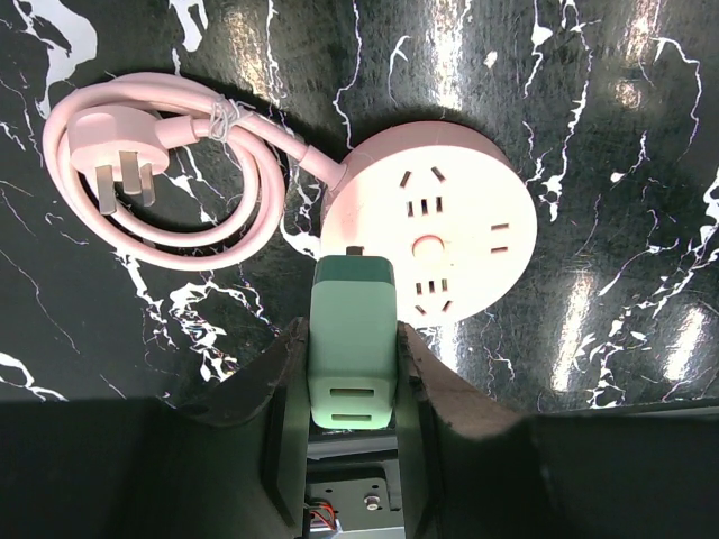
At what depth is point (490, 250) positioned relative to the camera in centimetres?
20.5

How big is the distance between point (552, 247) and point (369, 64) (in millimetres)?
138

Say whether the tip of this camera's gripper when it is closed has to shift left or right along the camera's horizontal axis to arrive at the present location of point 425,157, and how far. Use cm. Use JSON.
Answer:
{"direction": "right", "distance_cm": 2.8}

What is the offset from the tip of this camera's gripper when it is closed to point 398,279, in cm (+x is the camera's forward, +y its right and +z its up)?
(6.4, 2.0, 1.7)

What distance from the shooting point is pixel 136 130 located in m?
0.17

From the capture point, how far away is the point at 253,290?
25.2 centimetres

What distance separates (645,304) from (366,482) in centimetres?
26.3

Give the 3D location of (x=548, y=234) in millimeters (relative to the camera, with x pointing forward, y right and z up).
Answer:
(235, 101, 21)

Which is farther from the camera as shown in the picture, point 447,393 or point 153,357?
point 153,357

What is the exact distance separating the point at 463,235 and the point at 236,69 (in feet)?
0.40

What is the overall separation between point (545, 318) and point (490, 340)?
3.7cm

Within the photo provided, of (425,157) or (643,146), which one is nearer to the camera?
(425,157)

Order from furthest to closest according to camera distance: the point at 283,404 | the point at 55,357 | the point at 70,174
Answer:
the point at 55,357 → the point at 70,174 → the point at 283,404

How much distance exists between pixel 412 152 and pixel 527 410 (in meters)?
0.24

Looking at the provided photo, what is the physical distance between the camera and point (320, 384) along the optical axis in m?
0.12

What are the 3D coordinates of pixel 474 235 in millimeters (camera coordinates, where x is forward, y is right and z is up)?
(199, 52, 17)

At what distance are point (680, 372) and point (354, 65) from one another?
0.31m

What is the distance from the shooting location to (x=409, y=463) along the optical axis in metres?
0.09

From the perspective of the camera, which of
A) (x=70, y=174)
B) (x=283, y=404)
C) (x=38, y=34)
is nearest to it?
(x=283, y=404)

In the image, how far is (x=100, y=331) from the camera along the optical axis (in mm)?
268

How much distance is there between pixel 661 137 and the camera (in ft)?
0.67

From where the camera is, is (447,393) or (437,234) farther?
(437,234)

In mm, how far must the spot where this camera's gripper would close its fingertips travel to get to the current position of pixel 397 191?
67

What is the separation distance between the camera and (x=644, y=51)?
0.18 m

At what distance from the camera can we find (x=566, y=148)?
0.677ft

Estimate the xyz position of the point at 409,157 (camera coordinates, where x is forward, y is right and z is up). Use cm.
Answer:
(17.6, 1.9, 4.7)

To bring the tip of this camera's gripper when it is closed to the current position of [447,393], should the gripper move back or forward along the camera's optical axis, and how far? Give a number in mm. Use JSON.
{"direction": "back", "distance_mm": 65}
